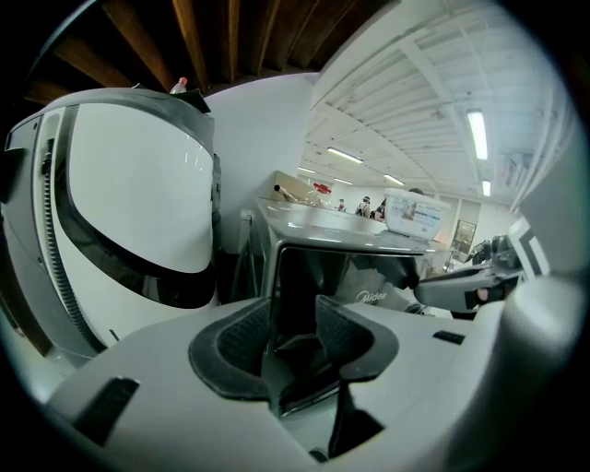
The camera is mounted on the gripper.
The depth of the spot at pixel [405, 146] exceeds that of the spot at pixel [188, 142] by 219.3 cm.
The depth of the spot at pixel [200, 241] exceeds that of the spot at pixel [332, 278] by 16.9 cm.
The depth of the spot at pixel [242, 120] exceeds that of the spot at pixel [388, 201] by 79.1 cm.
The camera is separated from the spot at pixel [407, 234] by 27.5 cm.
